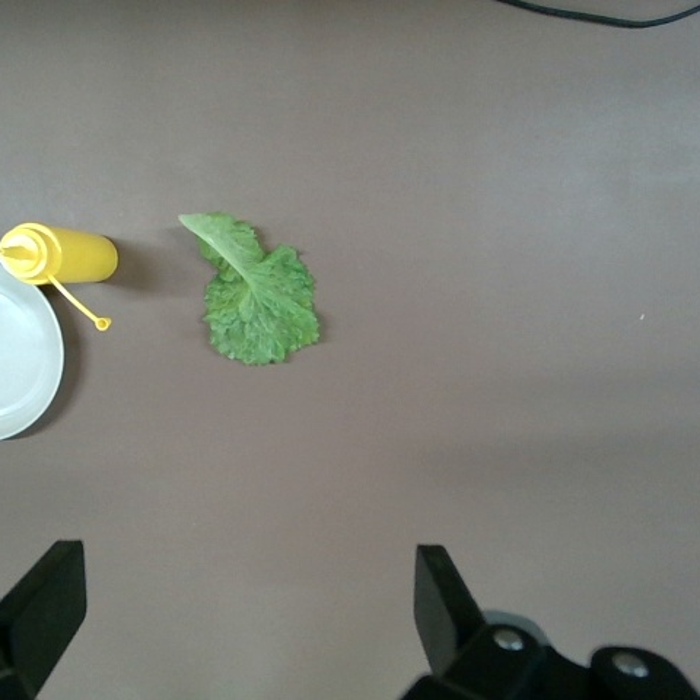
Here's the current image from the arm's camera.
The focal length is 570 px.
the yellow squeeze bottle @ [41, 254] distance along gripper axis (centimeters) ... 28.2
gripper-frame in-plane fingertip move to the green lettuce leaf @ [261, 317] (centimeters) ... 1.6 left / 4.8 up
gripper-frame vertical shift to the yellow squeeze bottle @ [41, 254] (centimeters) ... 10.3 up
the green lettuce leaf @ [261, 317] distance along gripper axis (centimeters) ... 40.7
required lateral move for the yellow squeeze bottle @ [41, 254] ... left
